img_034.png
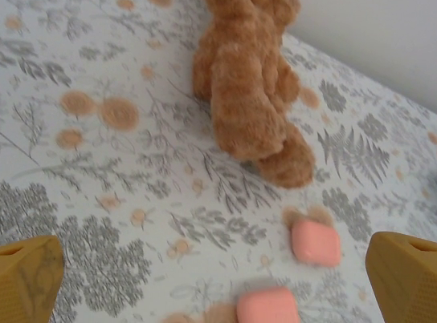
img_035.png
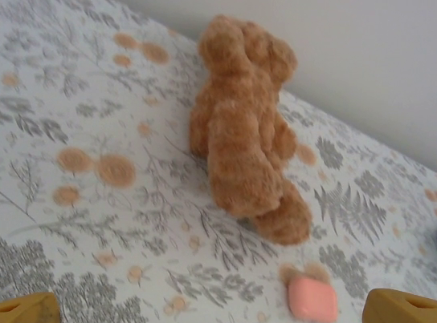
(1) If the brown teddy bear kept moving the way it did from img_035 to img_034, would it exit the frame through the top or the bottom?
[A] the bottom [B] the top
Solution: B
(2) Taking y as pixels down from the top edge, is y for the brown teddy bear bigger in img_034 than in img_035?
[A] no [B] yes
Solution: A
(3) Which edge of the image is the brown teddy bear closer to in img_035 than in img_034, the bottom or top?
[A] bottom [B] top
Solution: A
